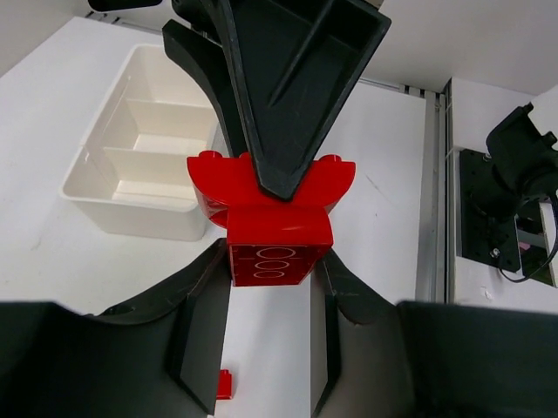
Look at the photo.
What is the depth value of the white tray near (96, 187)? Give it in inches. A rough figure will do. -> 16 in
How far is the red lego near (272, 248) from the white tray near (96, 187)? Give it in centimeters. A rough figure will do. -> 36 cm
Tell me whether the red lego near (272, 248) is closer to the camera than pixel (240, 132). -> yep
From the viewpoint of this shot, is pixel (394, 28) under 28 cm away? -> nope
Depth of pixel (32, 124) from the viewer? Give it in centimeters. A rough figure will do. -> 51 cm
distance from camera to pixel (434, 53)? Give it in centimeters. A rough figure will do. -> 61 cm
